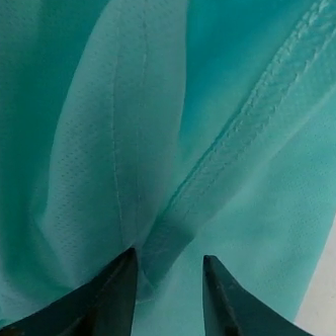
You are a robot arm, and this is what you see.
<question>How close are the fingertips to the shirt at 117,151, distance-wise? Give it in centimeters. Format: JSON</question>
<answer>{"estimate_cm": 4.5}</answer>
